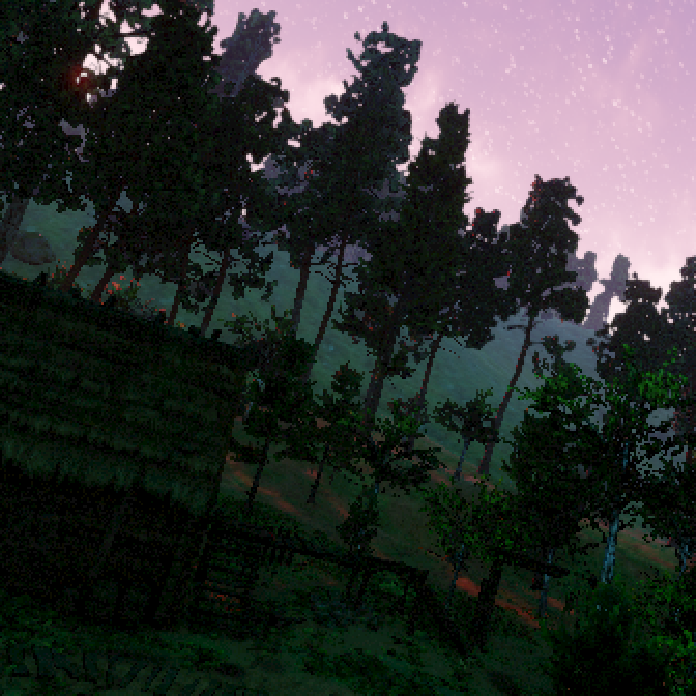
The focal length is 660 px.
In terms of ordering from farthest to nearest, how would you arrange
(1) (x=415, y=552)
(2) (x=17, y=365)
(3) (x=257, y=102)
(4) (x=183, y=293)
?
(3) (x=257, y=102)
(4) (x=183, y=293)
(1) (x=415, y=552)
(2) (x=17, y=365)

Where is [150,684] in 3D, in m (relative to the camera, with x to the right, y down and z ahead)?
(-4.08, 6.96, 16.05)

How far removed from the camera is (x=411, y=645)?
23325 mm

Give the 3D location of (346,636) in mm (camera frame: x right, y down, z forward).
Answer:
(122, 8574, 22066)

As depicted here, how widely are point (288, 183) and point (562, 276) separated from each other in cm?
3168

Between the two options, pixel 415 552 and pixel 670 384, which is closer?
pixel 670 384

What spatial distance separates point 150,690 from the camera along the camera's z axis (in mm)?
15884

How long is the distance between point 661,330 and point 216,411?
54945 millimetres

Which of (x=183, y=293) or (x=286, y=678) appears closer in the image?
(x=286, y=678)

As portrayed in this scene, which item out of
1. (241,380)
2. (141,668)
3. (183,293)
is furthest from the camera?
(183,293)

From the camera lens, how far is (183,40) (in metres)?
48.4

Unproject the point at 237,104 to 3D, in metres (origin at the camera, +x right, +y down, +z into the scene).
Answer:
(-9.52, -21.27, 56.10)

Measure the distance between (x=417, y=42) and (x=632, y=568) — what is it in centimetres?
5465

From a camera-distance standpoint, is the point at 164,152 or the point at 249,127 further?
the point at 249,127

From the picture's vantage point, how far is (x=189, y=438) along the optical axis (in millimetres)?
21276

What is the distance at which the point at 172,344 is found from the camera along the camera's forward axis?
23672 mm

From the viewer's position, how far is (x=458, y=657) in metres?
24.3

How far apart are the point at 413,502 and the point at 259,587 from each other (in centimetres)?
2516

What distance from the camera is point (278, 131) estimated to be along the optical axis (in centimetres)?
5904

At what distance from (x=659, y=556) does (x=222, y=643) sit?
144 feet

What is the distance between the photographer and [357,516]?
100 ft

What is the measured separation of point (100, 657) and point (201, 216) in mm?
36442

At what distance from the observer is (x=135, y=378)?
2189cm
